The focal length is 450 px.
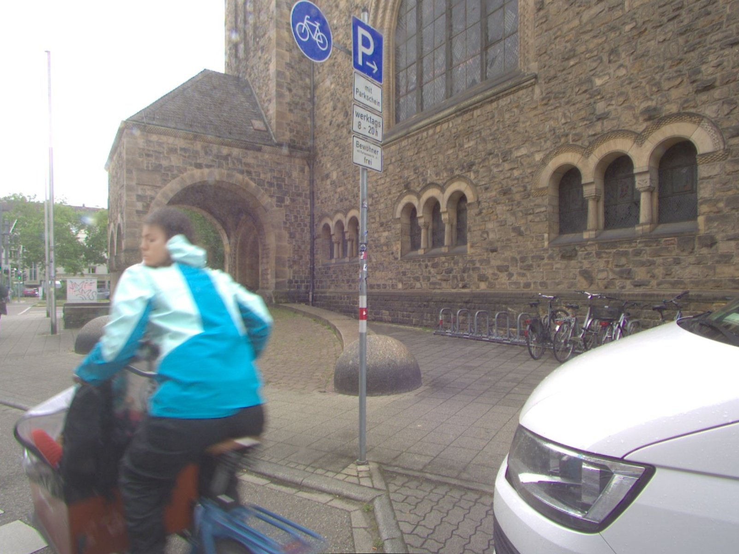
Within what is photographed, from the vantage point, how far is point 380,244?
15.4m

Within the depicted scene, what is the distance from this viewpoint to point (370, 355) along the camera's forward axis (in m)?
6.17

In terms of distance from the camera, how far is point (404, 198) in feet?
47.0

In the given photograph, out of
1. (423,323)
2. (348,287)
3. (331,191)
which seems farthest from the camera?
(331,191)

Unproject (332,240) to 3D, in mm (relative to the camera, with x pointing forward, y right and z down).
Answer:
(18889, -1552, -1453)

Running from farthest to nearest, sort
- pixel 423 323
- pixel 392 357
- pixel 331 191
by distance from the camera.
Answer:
pixel 331 191
pixel 423 323
pixel 392 357

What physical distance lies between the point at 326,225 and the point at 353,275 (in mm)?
3086

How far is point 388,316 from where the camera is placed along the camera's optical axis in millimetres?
14779

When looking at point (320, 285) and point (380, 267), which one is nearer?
point (380, 267)

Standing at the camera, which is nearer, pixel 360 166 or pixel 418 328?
pixel 360 166

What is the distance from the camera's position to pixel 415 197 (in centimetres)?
1392

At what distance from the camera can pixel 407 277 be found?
1411cm

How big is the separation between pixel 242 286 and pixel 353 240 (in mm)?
15526

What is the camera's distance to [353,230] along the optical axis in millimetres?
17269

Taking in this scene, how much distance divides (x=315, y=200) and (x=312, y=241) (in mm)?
1705

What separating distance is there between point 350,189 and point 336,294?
386 centimetres

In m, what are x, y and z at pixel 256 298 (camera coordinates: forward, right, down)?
(1.80, -0.45, 0.08)

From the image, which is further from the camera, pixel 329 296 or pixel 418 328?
pixel 329 296

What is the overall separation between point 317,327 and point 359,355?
22.7ft

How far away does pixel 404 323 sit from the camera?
1404 cm

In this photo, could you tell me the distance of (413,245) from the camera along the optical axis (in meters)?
14.6

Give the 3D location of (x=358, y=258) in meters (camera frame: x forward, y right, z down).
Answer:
(16.98, -0.40, -0.66)

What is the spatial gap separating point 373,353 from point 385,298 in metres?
8.67
